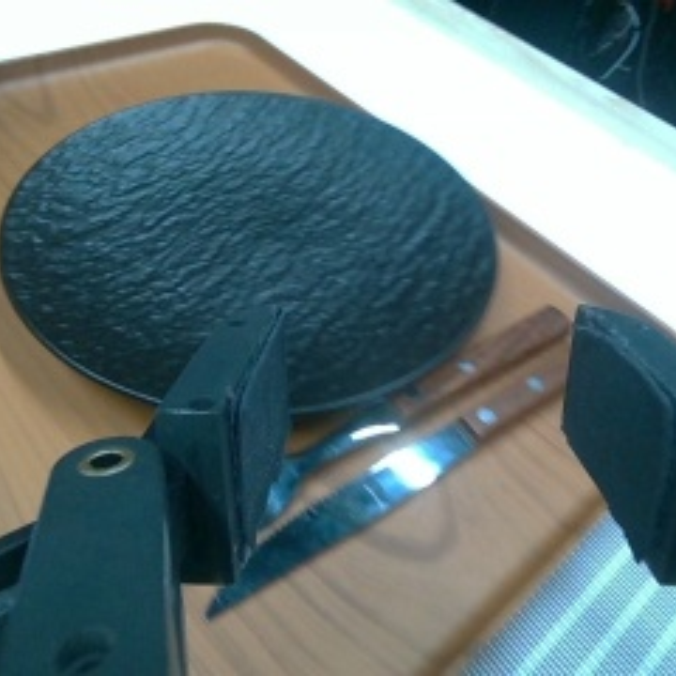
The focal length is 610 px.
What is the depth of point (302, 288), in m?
0.258
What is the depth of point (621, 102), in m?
0.463
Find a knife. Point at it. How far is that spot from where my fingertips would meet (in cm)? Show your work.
Where the fingertips would meet: at (427, 384), depth: about 11.2 cm
Knife: at (415, 466), depth: about 22.1 cm
Ahead = object depth - fingertip depth = 22.1 - 11.2 = 10.9 cm
Right of the fingertips: about 0.5 cm
Down from the fingertips: about 3.7 cm
Distance = sqrt(ahead^2 + right^2 + down^2) = sqrt(10.9^2 + 0.5^2 + 3.7^2) = 11.5 cm
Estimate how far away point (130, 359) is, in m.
0.217
